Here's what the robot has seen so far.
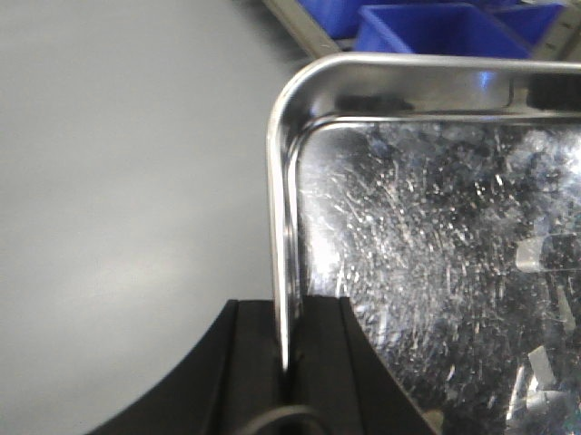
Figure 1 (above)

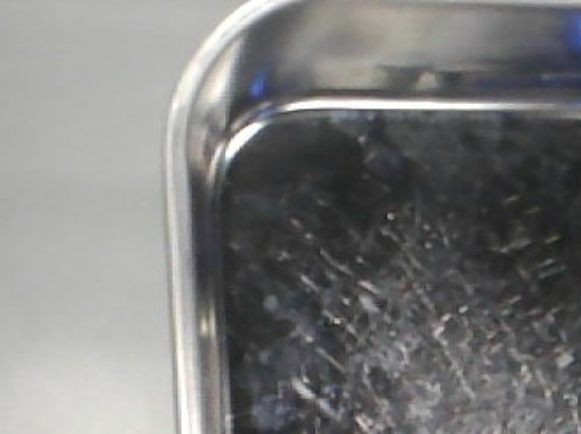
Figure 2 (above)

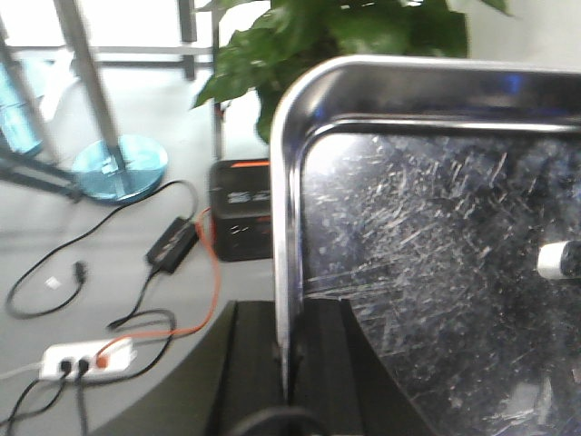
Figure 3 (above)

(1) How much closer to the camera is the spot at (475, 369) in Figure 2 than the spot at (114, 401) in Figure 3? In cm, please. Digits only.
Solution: 93.6
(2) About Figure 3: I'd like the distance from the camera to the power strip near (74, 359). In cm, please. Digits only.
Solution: 114.1
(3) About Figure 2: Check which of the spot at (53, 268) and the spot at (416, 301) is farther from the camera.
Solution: spot at (53, 268)
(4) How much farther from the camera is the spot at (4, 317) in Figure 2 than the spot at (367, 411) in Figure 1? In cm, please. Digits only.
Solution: 124.4
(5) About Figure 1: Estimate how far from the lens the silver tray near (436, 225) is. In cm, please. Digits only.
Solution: 15.7
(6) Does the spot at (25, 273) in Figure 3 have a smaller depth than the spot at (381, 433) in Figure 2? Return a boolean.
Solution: false
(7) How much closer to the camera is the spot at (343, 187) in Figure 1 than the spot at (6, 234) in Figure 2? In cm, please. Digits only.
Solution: 123.1
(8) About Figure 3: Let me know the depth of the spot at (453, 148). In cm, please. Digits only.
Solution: 17.5
